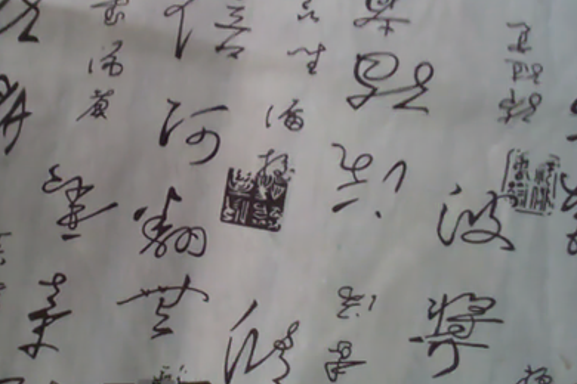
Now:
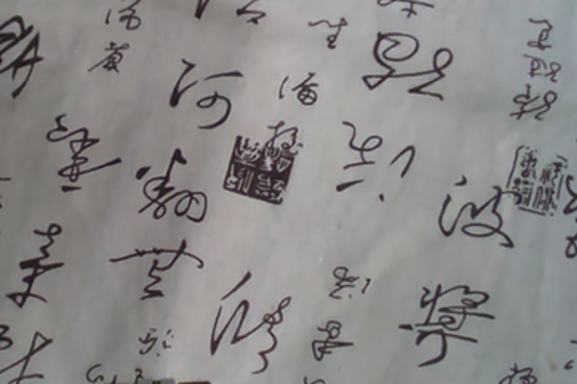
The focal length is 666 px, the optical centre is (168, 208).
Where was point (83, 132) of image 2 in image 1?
[77, 180]
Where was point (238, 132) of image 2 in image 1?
[230, 164]
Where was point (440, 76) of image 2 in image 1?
[423, 89]
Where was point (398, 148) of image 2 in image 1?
[389, 164]
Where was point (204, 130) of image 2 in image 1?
[196, 166]
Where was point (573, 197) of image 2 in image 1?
[569, 194]
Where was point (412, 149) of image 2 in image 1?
[403, 164]
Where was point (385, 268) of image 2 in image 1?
[389, 283]
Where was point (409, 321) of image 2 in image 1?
[418, 333]
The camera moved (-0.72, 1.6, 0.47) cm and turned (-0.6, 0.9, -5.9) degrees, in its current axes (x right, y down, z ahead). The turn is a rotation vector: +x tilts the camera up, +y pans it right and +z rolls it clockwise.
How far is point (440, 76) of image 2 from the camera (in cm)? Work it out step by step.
In image 1: (423, 89)
Lens distortion: small
Without the rotation = (423, 89) rotated by (0.6, -0.9, 5.9) degrees = (423, 109)
Shift in y = 109 − 76 = 33 px
Pixels from centre = 109 − 208 = -99 px
Depth = (focal length × move down − pixels from centre × move ahead) ÷ shift = (666 × 1.6 − (-99) × 0.47) ÷ 33 = (1065.6 − (-46.53)) ÷ 33 = 1112.13 ÷ 33 = 33.7 cm
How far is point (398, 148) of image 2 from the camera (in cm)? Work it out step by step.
In image 1: (389, 164)
Lens distortion: small
Without the rotation = (389, 164) rotated by (0.6, -0.9, 5.9) degrees = (381, 180)
Shift in y = 180 − 148 = 32 px
Pixels from centre = 180 − 208 = -28 px
Depth = (focal length × move down − pixels from centre × move ahead) ÷ shift = (666 × 1.6 − (-28) × 0.47) ÷ 32 = (1065.6 − (-13.16)) ÷ 32 = 1078.76 ÷ 32 = 33.7 cm
